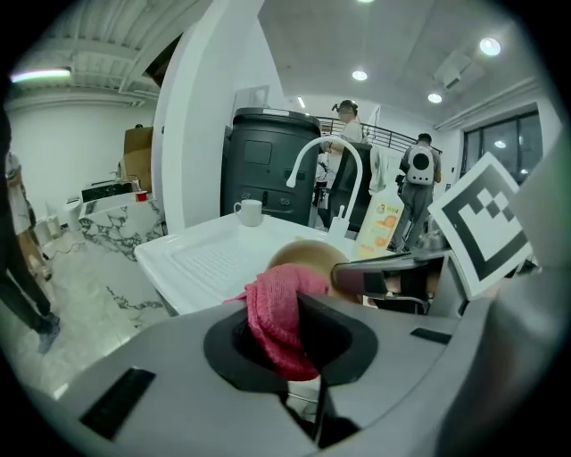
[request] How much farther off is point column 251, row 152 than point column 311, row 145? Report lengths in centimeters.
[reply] Roughly 30.5 centimeters.
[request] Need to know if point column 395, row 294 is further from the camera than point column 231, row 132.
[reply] No.
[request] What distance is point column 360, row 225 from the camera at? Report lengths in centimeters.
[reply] Roughly 96.2 centimeters.
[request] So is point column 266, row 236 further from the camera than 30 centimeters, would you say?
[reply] Yes.
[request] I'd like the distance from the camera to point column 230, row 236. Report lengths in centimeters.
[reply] Roughly 48.8 centimeters.
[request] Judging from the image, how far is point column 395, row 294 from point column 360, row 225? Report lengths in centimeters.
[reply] Roughly 99.4 centimeters.
